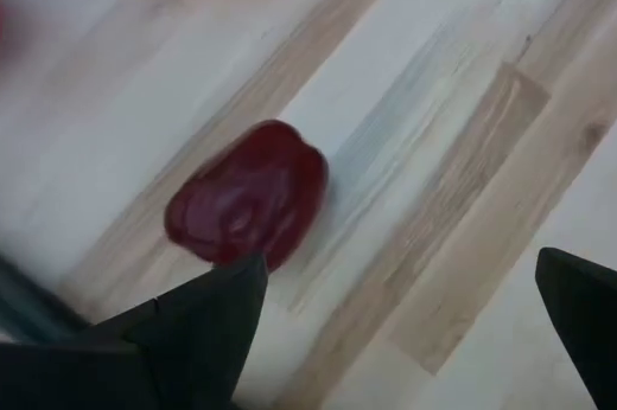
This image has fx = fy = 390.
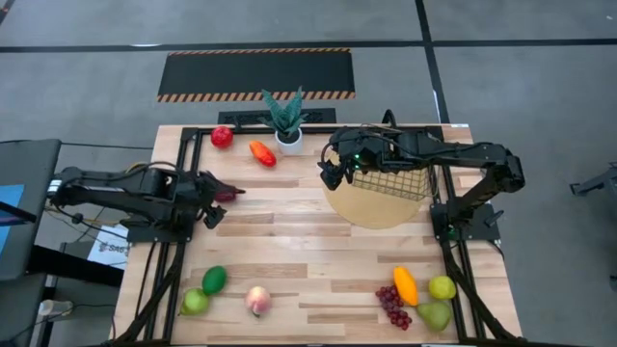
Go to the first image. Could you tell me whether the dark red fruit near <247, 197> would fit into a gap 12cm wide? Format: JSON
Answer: {"result": true}
